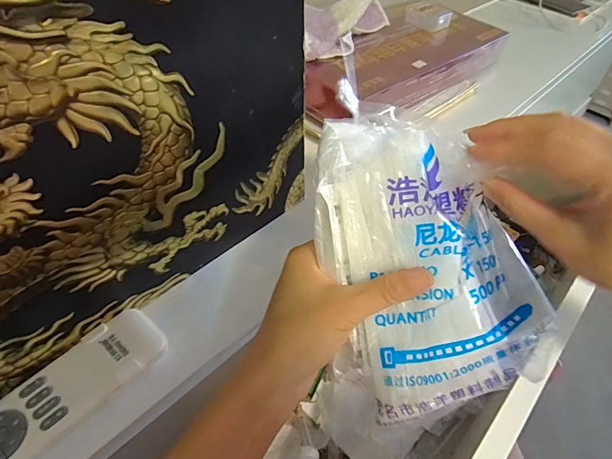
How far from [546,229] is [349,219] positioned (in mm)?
118

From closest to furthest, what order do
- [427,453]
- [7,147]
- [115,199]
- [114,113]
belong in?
[7,147] → [114,113] → [115,199] → [427,453]

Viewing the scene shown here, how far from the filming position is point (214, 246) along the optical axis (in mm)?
330

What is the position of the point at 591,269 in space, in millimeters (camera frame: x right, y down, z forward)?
(164, 23, 210)

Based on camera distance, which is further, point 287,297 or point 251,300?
point 251,300

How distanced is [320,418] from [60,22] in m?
0.359

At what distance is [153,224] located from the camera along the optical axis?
0.271 metres

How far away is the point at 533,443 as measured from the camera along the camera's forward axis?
1001 mm

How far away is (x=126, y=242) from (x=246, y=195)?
0.099 m

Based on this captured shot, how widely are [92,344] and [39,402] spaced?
0.040 meters

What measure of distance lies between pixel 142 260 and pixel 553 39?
86.4cm

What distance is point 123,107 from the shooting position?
219mm

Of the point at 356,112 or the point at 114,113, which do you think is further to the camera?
the point at 356,112

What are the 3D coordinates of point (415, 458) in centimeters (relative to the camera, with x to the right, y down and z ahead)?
(10.1, 21.0, 35.1)

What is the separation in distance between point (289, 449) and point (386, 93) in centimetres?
36.9

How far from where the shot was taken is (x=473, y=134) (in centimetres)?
24.2

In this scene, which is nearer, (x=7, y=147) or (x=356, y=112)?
(x=7, y=147)

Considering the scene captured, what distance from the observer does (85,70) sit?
0.199m

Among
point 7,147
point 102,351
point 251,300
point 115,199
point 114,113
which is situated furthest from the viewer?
point 251,300

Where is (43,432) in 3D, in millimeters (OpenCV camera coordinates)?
(-148, 116, 241)

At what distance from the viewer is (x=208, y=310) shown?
0.309 m

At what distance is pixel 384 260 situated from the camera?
9.77 inches

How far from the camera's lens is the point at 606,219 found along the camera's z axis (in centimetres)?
19.0
